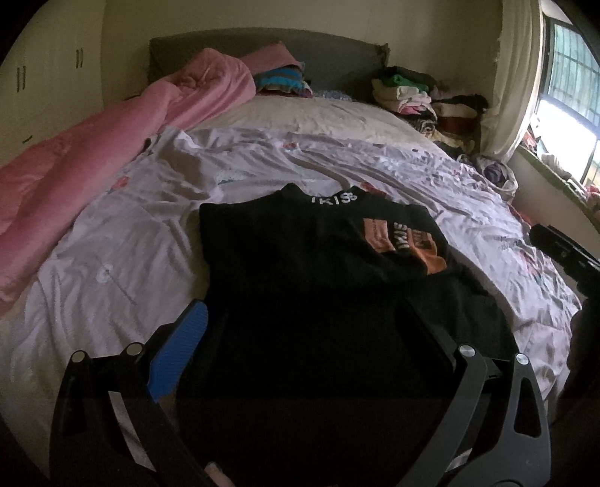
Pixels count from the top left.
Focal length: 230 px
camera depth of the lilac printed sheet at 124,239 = 11.0 in
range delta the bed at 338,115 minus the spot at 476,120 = -11.8 in
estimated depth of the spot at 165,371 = 2.4 in
